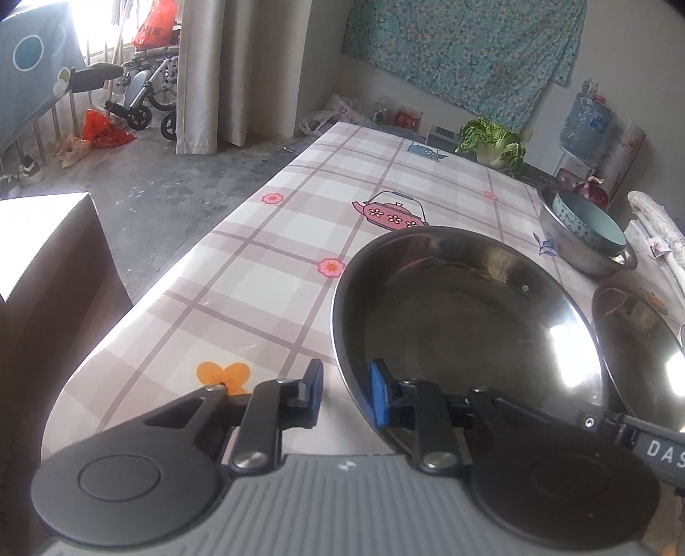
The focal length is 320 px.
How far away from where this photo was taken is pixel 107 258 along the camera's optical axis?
1.556ft

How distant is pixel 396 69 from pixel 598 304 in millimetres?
1944

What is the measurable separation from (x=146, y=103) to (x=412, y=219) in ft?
6.988

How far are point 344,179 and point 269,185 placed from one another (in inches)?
3.23

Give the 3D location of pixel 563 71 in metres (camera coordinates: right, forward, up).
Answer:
(1.343, 1.300, 1.289)

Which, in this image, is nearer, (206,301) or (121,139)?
(206,301)

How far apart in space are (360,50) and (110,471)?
2166mm

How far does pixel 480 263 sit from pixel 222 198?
3.551 ft

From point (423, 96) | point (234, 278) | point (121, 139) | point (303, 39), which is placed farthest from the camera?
point (423, 96)

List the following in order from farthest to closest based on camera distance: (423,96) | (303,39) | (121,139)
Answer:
(423,96) > (121,139) > (303,39)

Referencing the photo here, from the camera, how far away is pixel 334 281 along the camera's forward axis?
0.229m

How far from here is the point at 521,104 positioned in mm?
1553

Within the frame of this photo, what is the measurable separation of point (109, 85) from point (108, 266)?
1640 mm

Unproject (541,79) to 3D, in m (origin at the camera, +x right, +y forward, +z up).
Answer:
(1.206, 1.401, 1.231)

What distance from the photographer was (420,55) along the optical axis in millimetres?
1557

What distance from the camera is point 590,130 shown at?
4.274 feet

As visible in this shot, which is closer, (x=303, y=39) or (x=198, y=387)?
(x=198, y=387)

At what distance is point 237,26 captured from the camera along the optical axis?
39.54 inches

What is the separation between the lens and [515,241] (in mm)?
321

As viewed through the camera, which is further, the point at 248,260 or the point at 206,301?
the point at 248,260

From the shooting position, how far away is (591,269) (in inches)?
11.31

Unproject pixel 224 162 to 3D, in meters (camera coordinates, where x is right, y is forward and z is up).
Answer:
(-0.530, 1.313, 0.522)

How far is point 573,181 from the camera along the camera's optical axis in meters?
1.529
